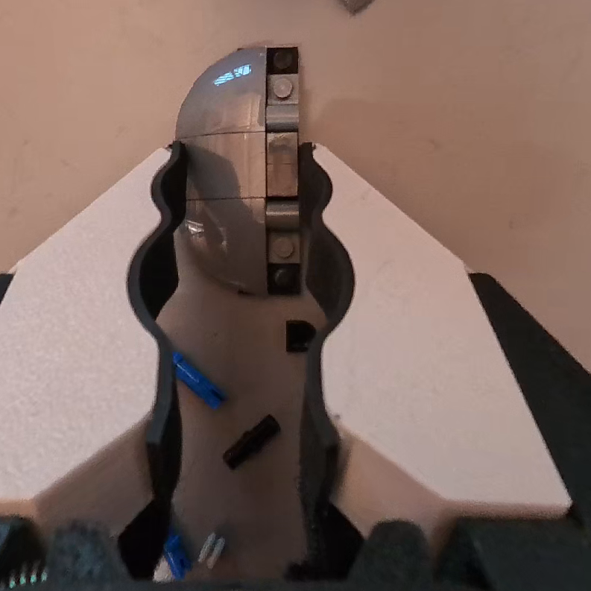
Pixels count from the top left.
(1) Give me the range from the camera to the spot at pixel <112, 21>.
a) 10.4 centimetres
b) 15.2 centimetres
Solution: b
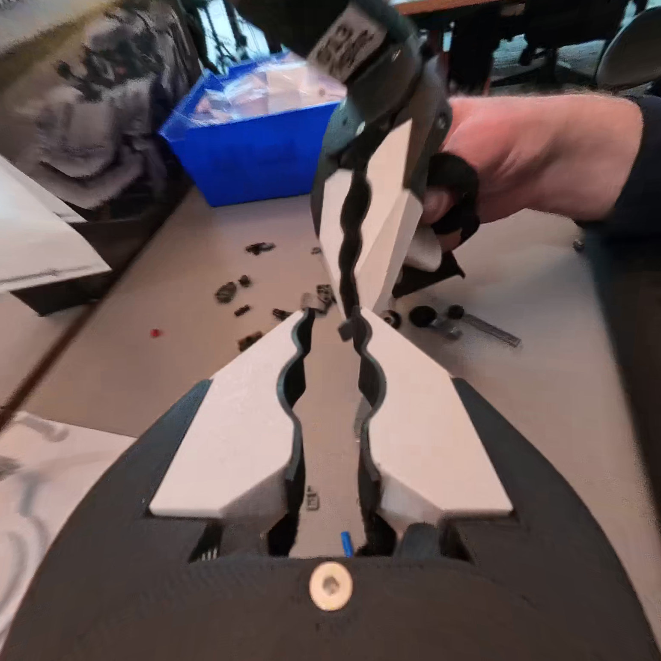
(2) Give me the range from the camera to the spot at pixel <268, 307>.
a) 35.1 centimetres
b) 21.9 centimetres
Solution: a
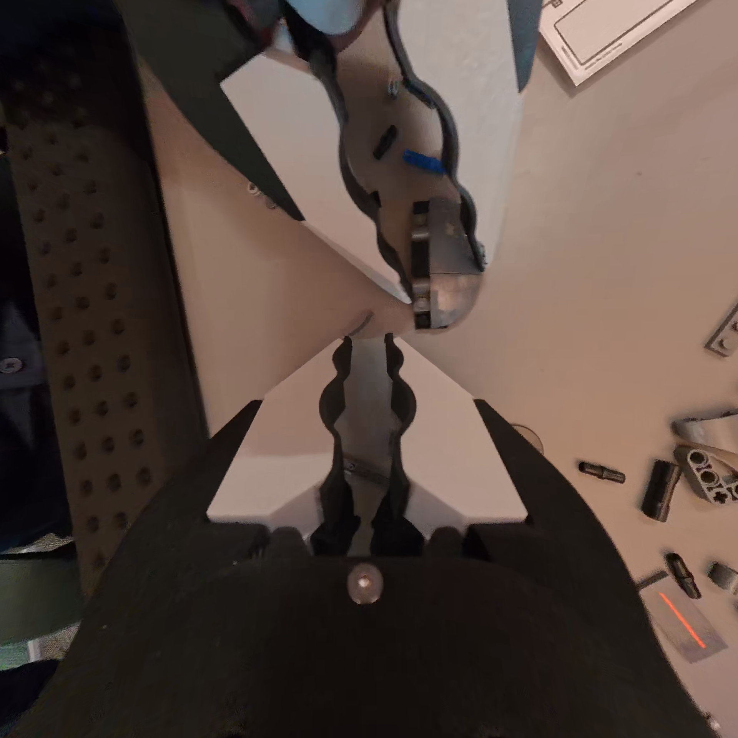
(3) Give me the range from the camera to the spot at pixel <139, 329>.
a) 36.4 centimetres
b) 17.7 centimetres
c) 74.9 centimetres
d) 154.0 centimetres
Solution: b
